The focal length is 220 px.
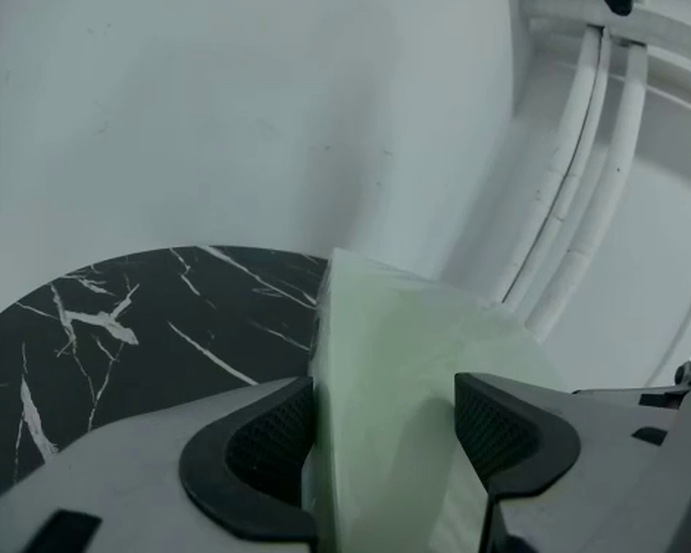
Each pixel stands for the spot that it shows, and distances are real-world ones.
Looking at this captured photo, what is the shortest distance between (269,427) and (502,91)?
1.117m

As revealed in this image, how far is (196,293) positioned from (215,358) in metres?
0.100

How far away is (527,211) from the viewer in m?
0.559

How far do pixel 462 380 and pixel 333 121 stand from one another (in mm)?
450

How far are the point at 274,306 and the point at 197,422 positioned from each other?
23.1 cm

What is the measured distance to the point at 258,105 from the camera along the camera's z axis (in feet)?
0.954

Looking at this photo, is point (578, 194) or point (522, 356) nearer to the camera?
point (522, 356)

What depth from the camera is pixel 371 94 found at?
0.374 m

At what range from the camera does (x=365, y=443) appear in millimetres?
76

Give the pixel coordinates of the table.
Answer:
(81, 321)

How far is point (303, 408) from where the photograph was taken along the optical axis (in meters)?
0.079

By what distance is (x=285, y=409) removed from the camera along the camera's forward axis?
0.225ft

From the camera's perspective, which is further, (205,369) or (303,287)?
(303,287)

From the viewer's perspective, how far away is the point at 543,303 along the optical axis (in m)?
0.515

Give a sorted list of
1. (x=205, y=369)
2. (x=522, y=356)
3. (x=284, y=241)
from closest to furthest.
(x=522, y=356) → (x=205, y=369) → (x=284, y=241)

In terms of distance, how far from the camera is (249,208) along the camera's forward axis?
0.372m

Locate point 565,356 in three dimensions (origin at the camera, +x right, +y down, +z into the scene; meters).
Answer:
(0.846, 0.330, 0.595)

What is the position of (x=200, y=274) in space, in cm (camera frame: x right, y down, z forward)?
(-19.1, -0.2, 27.3)
